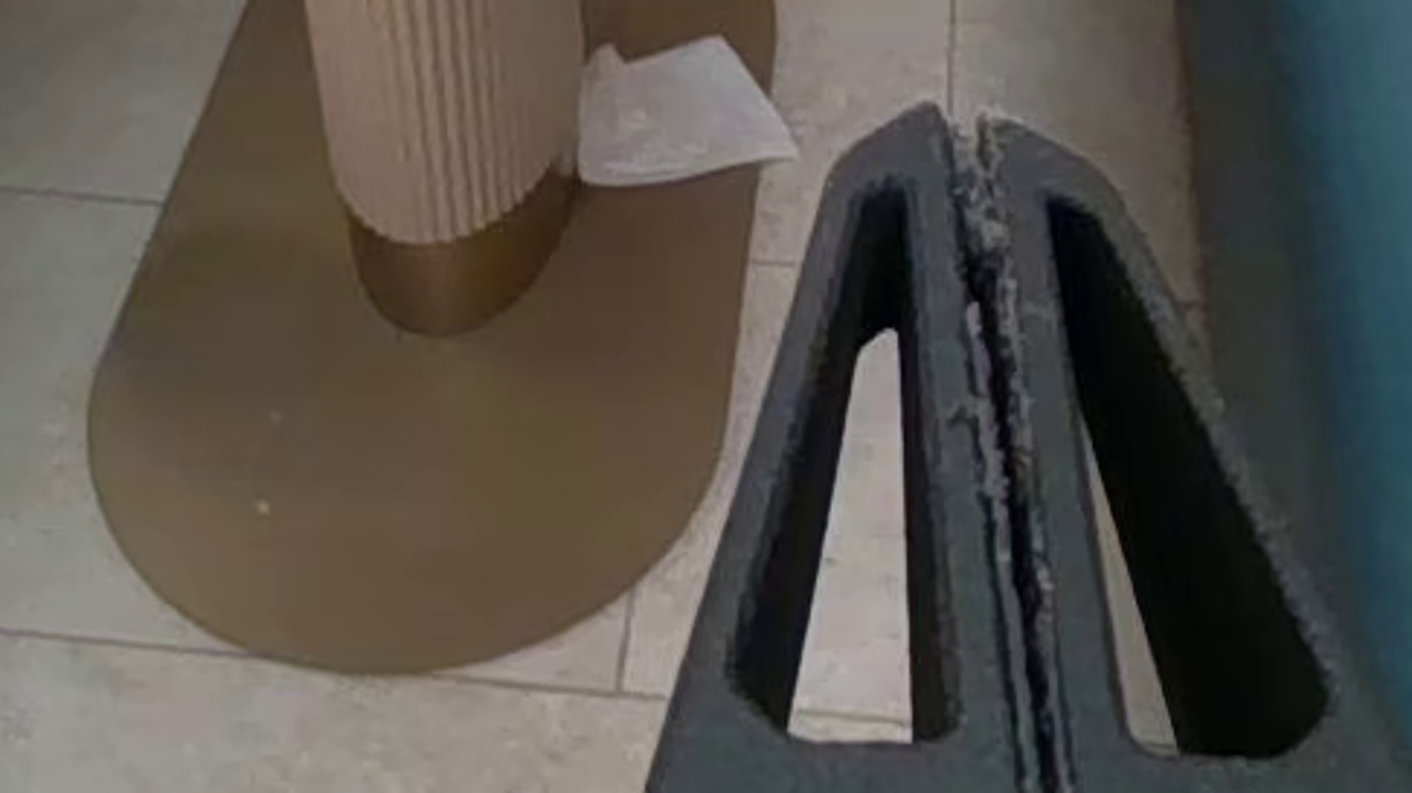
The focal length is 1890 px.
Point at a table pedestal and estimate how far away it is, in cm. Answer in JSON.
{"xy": [387, 492], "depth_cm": 109.1}
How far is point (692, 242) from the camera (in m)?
1.228
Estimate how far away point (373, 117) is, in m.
1.044
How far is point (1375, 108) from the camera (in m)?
0.769
